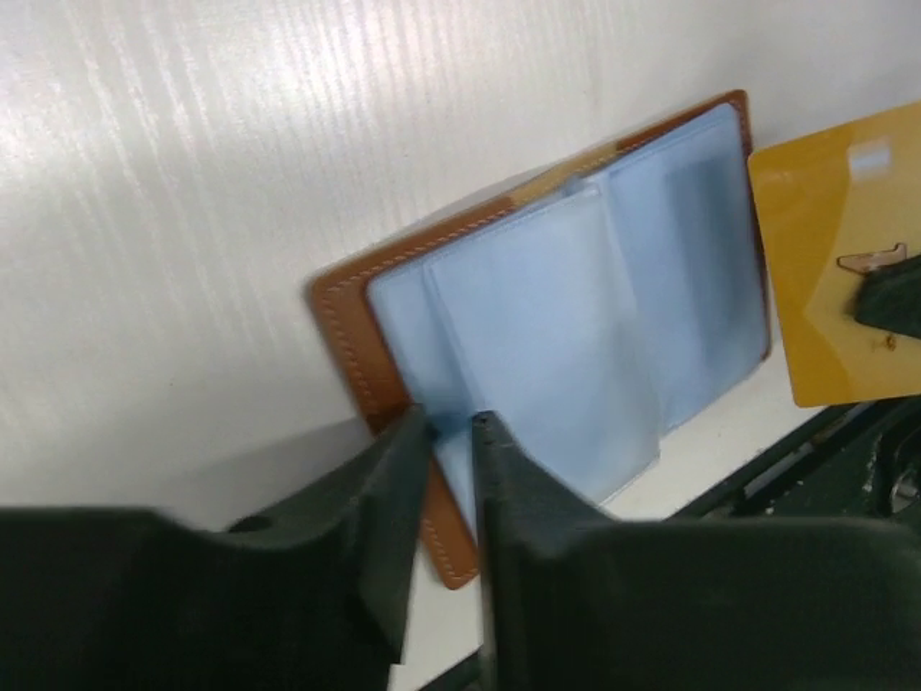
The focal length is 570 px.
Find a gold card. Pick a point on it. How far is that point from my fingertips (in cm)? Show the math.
Where the fingertips would meet: pixel (440, 423), depth: about 14.9 cm
Gold card: pixel (839, 187), depth: about 15.0 cm
Ahead = object depth - fingertip depth = 15.0 - 14.9 = 0.1 cm
Right of the fingertips: about 10.7 cm
Down from the fingertips: about -6.3 cm
Total distance = sqrt(ahead^2 + right^2 + down^2) = sqrt(0.1^2 + 10.7^2 + (-6.3)^2) = 12.4 cm
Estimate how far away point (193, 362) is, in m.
0.124
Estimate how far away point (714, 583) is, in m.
0.032
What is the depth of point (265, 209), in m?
0.124
